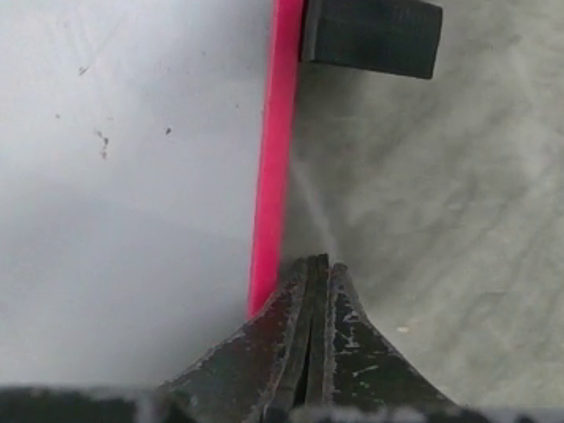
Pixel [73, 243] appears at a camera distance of 0.145 m.
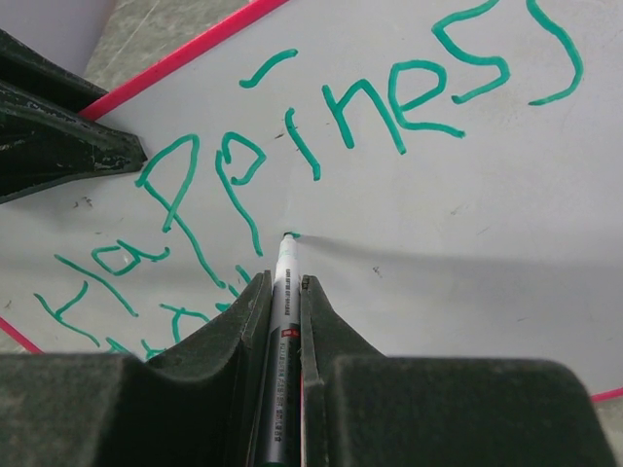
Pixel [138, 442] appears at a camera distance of 0.040 m.
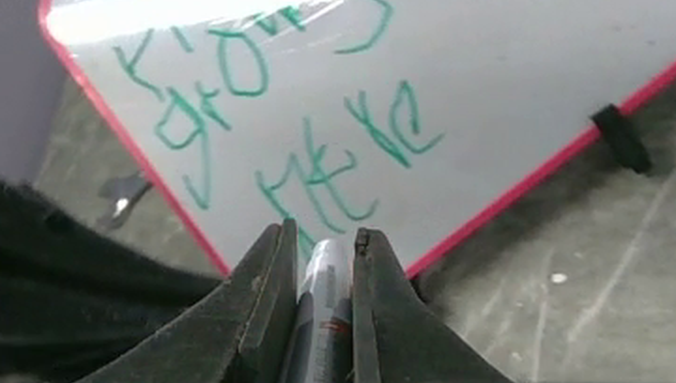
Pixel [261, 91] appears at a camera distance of 0.461 m.
